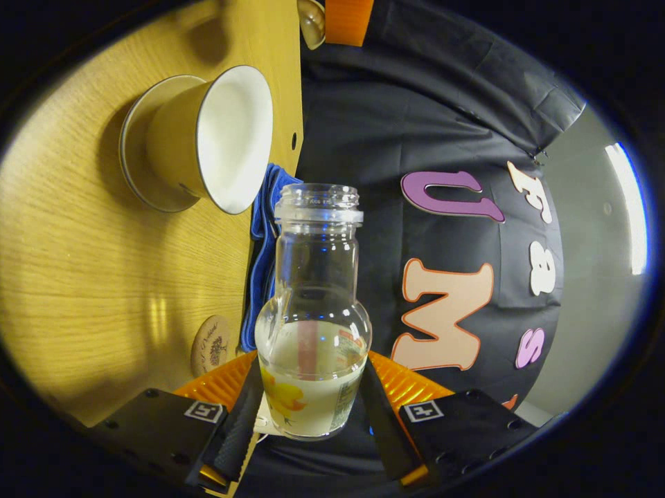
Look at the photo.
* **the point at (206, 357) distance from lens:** 7.3 inches
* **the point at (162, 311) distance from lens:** 5.1 inches
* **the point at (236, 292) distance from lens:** 11.6 inches
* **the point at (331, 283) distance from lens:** 3.5 inches
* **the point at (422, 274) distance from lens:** 22.6 inches
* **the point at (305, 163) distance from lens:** 25.2 inches
